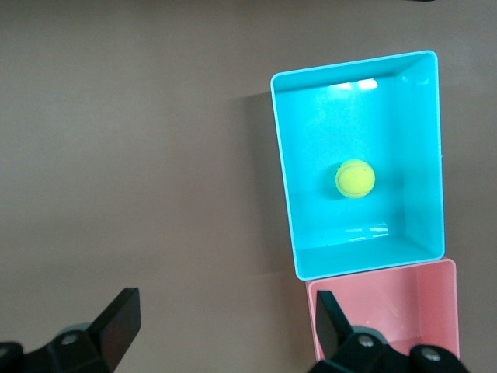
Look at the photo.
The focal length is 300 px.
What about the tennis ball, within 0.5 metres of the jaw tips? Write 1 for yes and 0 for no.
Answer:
1
